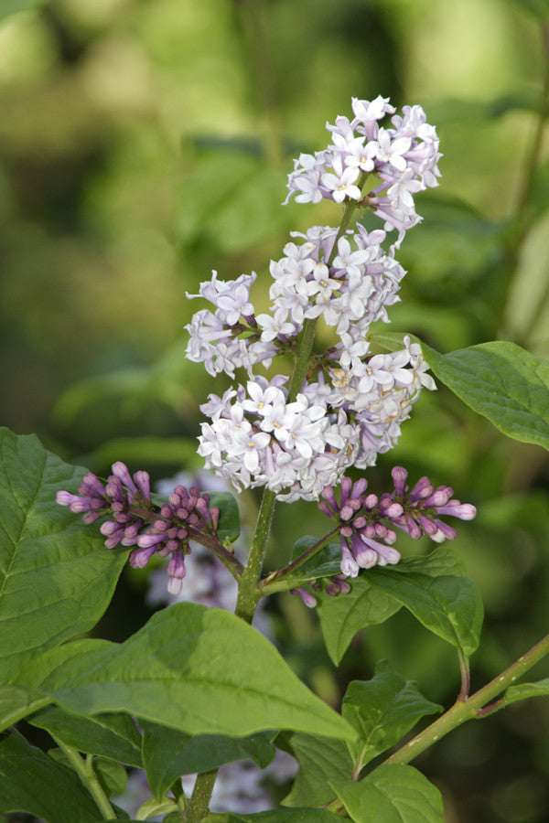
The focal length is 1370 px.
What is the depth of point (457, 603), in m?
0.400
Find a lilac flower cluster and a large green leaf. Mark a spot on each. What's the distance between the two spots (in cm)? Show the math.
Lilac flower cluster: pixel (335, 295), depth ≈ 37.2 cm
Large green leaf: pixel (187, 677), depth ≈ 33.5 cm
Gap in the image plane ≈ 10.4 cm
Depth gap = 37.2 - 33.5 = 3.7 cm
Straight-line distance = √(gap in the image plane² + depth gap²) = √(10.4² + 3.7²) = 11.0 cm
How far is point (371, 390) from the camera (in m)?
0.378
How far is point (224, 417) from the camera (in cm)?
38.6
